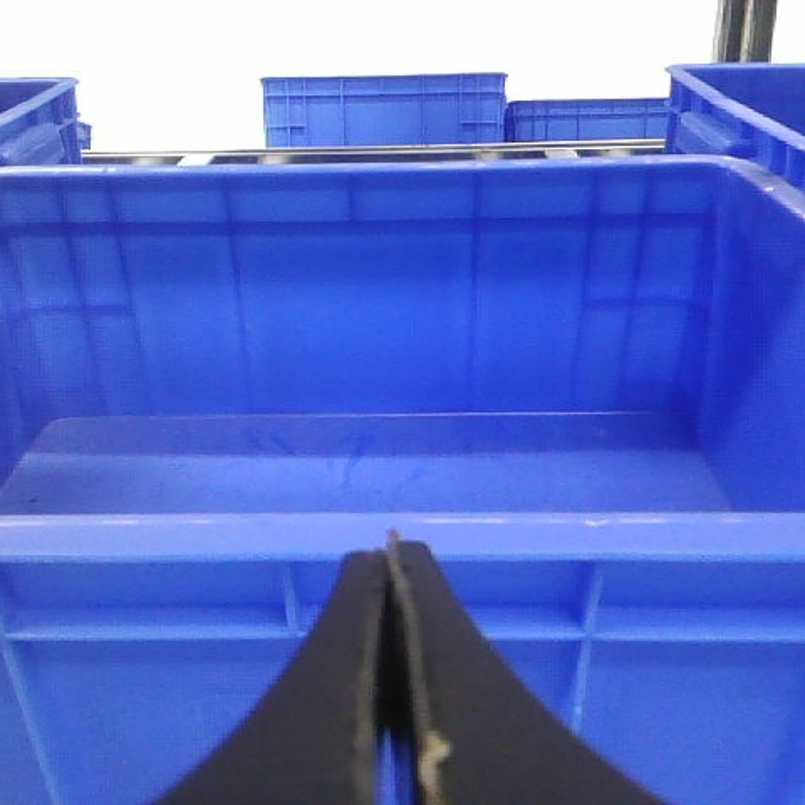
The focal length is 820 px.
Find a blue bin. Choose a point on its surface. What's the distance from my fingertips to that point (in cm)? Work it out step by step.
Where the fingertips would meet: pixel (393, 609), depth ≈ 11.7 cm
Blue bin: pixel (361, 109), depth ≈ 145.6 cm
Forward = object depth - fingertip depth = 145.6 - 11.7 = 133.9 cm
Right of the fingertips ≈ -2.2 cm
Down from the fingertips ≈ -51.2 cm
Total distance = √(forward² + right² + down²) = √(133.9² + (-2.2)² + (-51.2)²) = 143.4 cm
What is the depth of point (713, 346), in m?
0.461
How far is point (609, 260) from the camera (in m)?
0.476
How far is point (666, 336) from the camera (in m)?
0.497
